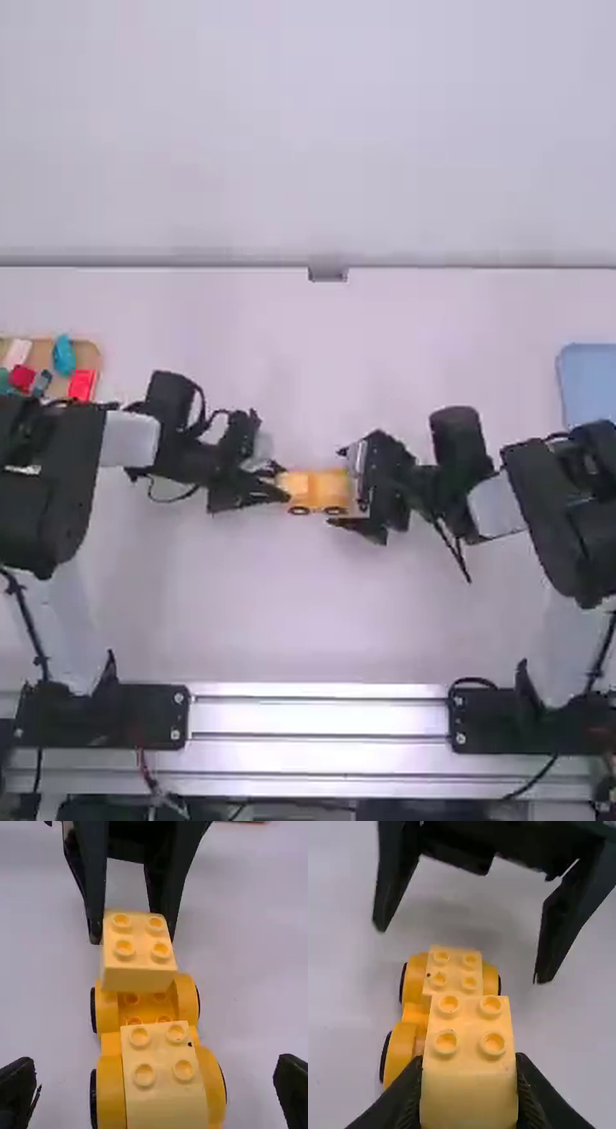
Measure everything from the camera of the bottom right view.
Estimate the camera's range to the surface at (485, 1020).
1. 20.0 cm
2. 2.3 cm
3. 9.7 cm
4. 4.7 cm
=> 3
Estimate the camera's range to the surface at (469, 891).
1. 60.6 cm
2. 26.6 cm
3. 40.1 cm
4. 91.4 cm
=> 2
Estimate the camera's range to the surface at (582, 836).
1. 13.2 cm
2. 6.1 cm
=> 1
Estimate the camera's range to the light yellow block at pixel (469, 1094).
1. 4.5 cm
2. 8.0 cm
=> 2
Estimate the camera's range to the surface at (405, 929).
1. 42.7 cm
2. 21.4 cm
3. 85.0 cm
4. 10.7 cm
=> 2
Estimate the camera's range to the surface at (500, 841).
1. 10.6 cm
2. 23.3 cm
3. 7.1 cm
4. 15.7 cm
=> 4
